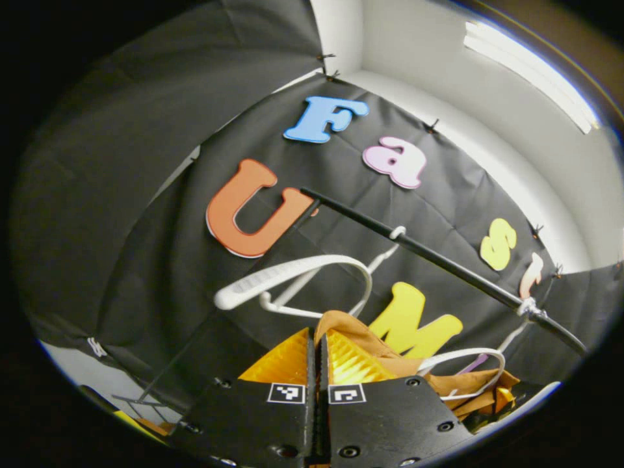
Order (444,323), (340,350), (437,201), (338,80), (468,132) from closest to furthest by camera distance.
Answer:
(340,350)
(444,323)
(437,201)
(338,80)
(468,132)

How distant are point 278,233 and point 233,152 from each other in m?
0.35

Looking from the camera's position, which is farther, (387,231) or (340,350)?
(387,231)

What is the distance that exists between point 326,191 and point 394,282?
1.176ft

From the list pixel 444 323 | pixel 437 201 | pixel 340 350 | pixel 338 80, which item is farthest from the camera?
pixel 338 80

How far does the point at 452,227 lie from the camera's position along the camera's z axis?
0.58 meters

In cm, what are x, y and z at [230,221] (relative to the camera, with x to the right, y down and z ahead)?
(-23.8, -4.2, 57.2)

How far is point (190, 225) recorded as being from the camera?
1.851ft

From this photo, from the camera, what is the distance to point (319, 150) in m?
0.64

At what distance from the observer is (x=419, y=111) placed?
1.21 meters

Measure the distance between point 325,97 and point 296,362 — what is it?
0.96 metres

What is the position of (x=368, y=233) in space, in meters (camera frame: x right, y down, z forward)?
(0.159, -0.003, 0.567)

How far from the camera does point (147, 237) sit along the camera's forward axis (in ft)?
1.83

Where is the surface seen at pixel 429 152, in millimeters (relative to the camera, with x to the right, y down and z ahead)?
(454, -367, 663)

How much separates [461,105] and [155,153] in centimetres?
223.4

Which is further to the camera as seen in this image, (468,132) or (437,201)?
(468,132)

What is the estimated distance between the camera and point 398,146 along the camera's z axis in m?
0.66

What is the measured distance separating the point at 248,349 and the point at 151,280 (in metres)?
0.42

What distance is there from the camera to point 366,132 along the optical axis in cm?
66.3

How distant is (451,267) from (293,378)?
0.705 ft

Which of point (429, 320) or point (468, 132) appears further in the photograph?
point (468, 132)

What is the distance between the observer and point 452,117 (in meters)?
1.20

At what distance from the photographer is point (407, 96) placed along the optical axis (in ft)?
4.08
